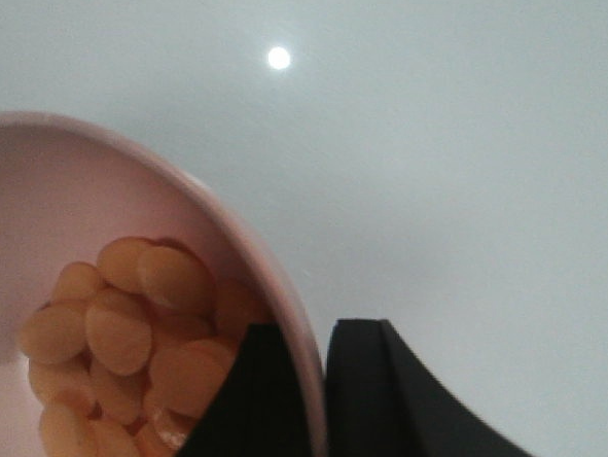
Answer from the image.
Pixel <107, 161> is how far from the camera? No need to be exact.
Approx. 0.12 m
The ham at pixel <127, 334> is how far from the camera? No need to be exact.
Approx. 0.15 m
Pixel <257, 354> is how far from the camera? No need to be exact.
Approx. 0.10 m
Pixel <109, 89> is how far from the camera? No need to be exact.
Approx. 0.26 m
